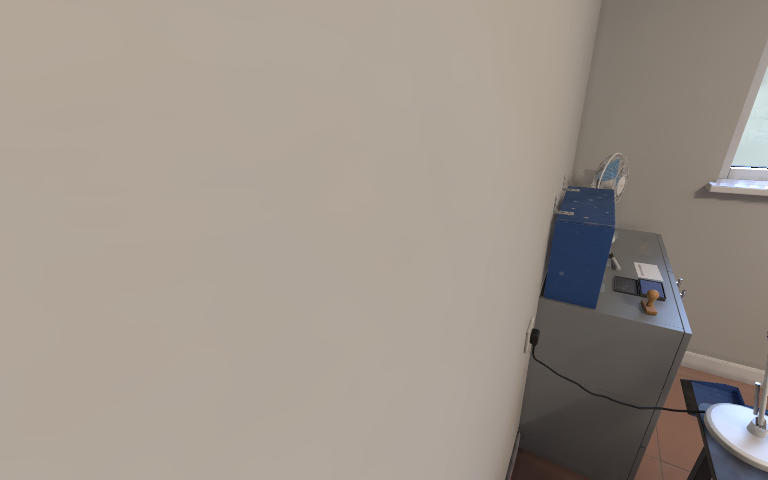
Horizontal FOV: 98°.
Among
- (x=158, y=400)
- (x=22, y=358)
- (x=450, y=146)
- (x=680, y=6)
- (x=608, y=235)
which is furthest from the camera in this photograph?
(x=680, y=6)

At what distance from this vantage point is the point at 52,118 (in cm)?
6.0

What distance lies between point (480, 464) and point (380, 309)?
2.017 feet

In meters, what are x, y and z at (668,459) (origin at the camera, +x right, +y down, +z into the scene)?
(1.212, 0.935, 1.436)

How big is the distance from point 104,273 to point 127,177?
2.1 cm

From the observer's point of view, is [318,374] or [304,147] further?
[318,374]

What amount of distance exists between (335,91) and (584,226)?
3.662 ft

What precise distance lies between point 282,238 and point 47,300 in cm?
5.8

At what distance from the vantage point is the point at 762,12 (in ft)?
4.177

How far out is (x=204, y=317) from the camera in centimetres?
9.2

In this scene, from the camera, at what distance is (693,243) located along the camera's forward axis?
1653 millimetres

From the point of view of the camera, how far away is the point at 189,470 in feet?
0.316

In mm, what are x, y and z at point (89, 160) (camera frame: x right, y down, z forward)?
(-57, -15, 66)

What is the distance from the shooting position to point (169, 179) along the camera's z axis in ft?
0.258

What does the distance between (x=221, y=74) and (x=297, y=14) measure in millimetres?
35

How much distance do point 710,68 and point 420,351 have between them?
1928 mm

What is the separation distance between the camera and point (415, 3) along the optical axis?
159 mm

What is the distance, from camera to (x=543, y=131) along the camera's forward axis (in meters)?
0.602

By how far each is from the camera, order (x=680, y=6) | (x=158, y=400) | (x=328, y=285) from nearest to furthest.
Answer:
(x=158, y=400), (x=328, y=285), (x=680, y=6)

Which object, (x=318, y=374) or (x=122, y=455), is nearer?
(x=122, y=455)

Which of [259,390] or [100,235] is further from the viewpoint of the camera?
[259,390]

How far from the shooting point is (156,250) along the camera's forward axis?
3.10 inches

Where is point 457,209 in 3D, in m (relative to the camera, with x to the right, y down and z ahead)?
(0.057, -0.024, 0.263)
